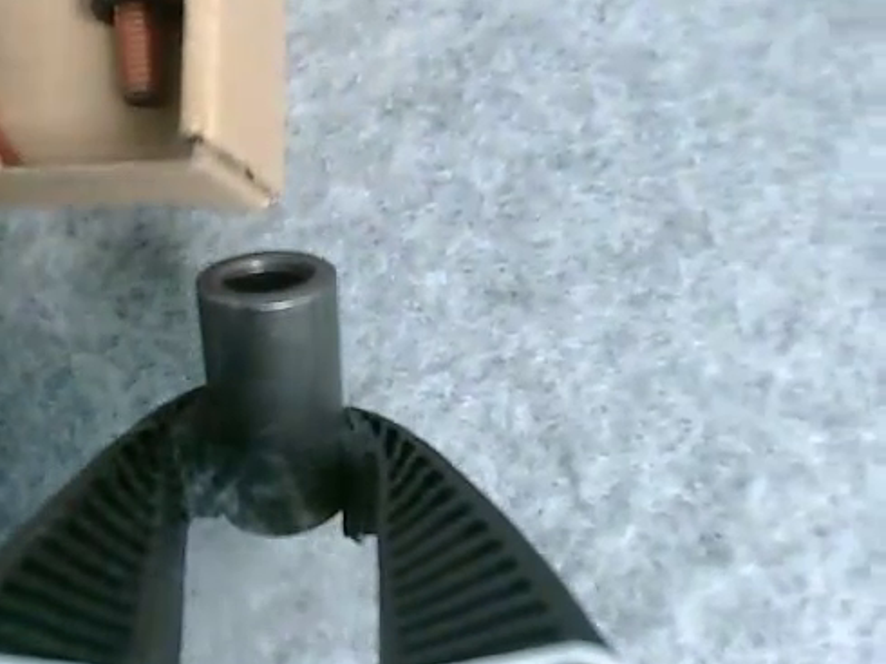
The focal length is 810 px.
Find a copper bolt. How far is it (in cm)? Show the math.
Location: (136, 24)
Endpoints: (138, 0), (138, 105)
Apparent size = 105 − 0 = 105 px
Physical size ≈ 1.9 cm
Depth = focal length × physical size ÷ apparent size = 810 × 1.9 ÷ 105 = 14.7 cm
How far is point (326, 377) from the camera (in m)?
0.108
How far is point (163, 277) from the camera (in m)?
0.160
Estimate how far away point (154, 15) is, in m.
0.152
